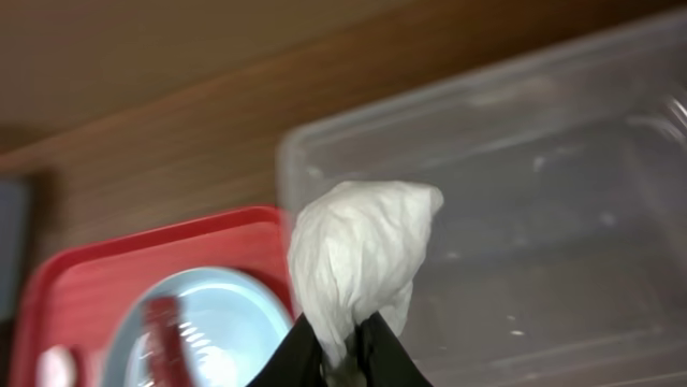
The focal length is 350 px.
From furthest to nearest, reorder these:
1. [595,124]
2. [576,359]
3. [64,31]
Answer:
1. [64,31]
2. [595,124]
3. [576,359]

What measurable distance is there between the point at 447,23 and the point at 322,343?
0.37m

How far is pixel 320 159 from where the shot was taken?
24.1 cm

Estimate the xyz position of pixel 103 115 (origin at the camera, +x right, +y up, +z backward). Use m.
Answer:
(-0.288, 0.093, -0.420)

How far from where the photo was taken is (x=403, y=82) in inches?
13.71

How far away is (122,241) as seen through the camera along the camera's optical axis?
1.131ft

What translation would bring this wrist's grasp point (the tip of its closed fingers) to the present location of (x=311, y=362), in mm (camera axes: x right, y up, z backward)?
(-5, 1, 26)

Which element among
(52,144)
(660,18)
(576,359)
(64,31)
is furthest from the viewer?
(52,144)

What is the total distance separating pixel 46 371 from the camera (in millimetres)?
322

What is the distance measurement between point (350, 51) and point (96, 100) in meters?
0.30

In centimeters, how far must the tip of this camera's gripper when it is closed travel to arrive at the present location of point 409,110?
16.4

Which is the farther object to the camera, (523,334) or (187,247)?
(187,247)

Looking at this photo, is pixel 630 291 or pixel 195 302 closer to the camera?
pixel 630 291

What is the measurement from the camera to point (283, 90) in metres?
0.38

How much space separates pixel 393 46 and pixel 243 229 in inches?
9.48

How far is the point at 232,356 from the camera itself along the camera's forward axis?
29.4cm

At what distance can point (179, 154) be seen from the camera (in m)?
0.38

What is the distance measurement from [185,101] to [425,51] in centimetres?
27.3

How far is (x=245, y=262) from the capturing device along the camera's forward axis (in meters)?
0.32

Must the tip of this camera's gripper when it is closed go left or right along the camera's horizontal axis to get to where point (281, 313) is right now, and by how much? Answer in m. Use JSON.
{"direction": "left", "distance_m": 0.048}

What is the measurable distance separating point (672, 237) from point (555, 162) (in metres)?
0.09

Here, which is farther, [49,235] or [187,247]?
[49,235]

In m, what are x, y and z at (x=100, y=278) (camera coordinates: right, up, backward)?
(-0.242, -0.088, -0.348)

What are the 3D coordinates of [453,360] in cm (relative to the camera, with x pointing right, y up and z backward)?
(8.5, -12.6, -25.8)

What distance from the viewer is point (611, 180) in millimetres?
273

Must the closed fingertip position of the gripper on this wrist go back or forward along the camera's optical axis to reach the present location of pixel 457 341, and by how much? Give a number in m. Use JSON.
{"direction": "forward", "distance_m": 0.167}

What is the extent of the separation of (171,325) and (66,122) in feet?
0.97
